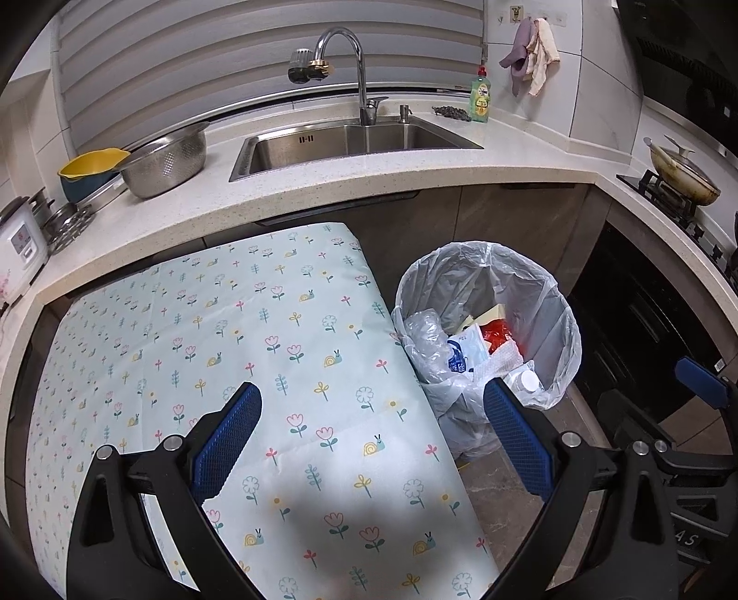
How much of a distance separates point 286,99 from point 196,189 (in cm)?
54.6

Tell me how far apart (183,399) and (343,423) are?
0.18 m

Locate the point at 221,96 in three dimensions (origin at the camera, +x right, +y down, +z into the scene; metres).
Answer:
(-0.493, -0.672, 0.665)

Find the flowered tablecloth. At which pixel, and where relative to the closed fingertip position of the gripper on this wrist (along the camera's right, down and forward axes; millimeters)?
[231,333], offset (-162, 4, 173)

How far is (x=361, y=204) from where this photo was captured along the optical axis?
0.47 m

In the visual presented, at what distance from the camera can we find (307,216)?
454mm

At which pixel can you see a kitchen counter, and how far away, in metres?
(369, 185), 0.448 metres

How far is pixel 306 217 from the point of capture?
0.46 meters

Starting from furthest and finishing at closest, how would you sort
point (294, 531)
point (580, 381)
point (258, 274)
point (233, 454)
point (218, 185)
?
point (580, 381)
point (218, 185)
point (258, 274)
point (294, 531)
point (233, 454)

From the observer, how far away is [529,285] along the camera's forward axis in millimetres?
372

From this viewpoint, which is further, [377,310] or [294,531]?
[377,310]

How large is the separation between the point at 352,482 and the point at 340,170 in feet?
1.49

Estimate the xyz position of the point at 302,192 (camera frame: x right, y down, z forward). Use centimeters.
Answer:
(-10.7, -17.1, 42.3)

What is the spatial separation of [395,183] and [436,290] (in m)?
0.20

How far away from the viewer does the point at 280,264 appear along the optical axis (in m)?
0.39

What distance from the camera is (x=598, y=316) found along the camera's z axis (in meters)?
0.73

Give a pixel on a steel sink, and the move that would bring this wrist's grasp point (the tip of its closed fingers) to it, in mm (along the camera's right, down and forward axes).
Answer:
[346, 143], offset (-76, -539, 689)

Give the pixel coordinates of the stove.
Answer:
(652, 189)

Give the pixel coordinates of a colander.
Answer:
(166, 157)

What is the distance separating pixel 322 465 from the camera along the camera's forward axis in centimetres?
20.5

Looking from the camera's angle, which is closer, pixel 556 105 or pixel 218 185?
pixel 218 185

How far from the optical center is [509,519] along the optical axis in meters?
0.64
